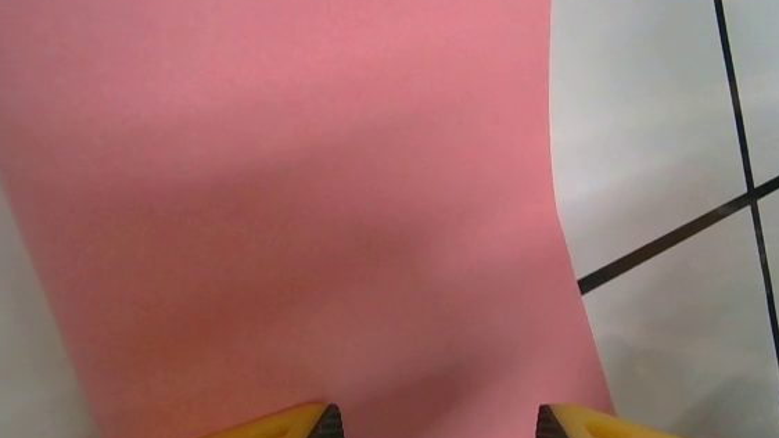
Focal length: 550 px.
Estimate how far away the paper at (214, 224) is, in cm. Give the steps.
Physical size: about 9.8 cm
Endpoints: (20, 224), (560, 224)
Size in the image = 560 - 20 = 540 px
Distance from the camera = focal length * physical size / size in the image = 550 * 9.8 / 540 = 10.0 cm
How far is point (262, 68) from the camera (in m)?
0.09
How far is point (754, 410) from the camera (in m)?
0.16
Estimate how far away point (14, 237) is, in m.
0.07
